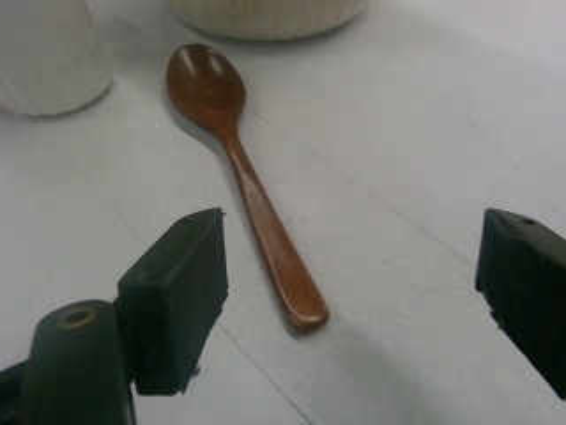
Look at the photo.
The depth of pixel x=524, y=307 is 7.6 cm.
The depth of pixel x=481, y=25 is 28.0 cm.
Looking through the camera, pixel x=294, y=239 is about 17.3 cm away.
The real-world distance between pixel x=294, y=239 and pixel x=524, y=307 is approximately 10.7 cm.
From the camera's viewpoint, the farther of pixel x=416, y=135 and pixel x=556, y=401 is pixel x=416, y=135.
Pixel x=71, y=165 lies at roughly 20.4 cm from the camera.
